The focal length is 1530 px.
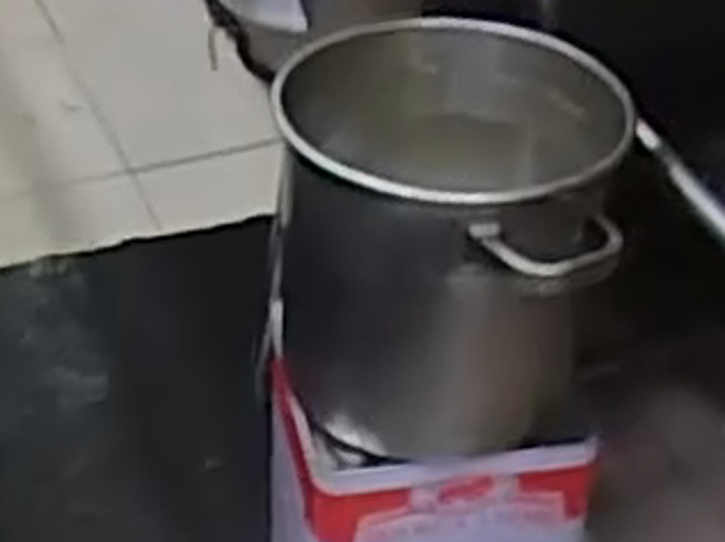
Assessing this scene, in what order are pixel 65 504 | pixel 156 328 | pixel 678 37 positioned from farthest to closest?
pixel 156 328 > pixel 65 504 > pixel 678 37

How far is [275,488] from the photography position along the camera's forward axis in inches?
61.16

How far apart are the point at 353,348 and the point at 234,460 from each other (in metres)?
0.546

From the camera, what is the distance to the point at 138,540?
5.152 ft

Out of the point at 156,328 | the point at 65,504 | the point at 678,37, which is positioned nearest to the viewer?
the point at 678,37

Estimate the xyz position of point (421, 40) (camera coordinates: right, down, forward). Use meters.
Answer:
(0.046, -0.181, 1.220)

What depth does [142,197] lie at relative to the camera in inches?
82.34

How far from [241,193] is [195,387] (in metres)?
0.385

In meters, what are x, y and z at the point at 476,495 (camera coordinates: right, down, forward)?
(0.091, 0.180, 1.229)

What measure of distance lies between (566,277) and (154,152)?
1154 mm

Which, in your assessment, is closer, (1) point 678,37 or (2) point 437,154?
(2) point 437,154

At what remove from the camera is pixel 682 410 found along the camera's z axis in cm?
170.6

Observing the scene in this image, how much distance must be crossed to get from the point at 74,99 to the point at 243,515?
2.683ft

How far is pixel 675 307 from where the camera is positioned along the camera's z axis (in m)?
1.632

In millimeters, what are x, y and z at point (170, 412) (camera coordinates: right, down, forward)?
(-223, 165, 1761)

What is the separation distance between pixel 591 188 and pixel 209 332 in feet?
2.833

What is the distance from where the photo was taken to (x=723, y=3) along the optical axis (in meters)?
1.422

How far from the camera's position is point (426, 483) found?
1.207 metres

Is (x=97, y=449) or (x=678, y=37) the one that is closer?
(x=678, y=37)

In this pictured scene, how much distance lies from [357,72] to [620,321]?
0.538m

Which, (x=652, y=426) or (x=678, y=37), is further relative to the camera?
(x=652, y=426)

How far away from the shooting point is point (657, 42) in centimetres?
141.6

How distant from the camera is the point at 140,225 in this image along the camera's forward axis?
2048mm
